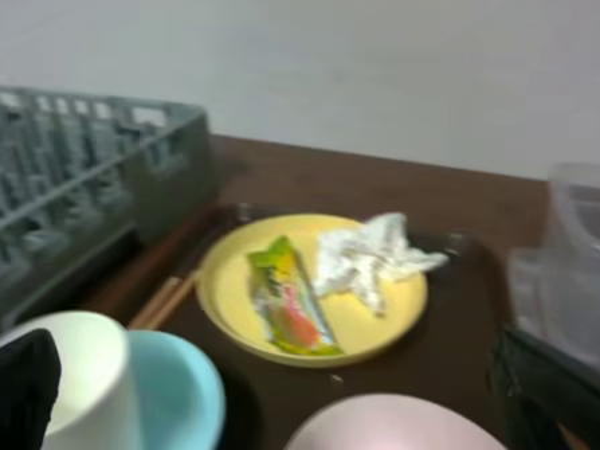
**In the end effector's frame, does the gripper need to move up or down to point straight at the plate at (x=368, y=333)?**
For pointing at the plate at (x=368, y=333), the required vertical shift in the gripper's own frame is down.

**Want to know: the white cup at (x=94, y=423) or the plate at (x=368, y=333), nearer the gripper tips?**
Pretty sure it's the white cup.

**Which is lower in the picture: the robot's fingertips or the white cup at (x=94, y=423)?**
The white cup at (x=94, y=423) is lower in the picture.

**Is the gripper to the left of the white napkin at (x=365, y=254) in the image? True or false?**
True.

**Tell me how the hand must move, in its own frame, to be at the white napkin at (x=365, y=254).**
It's 8.5 centimetres to the right, 12.2 centimetres down and 25.3 centimetres forward.

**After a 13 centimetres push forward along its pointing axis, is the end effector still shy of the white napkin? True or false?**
True.

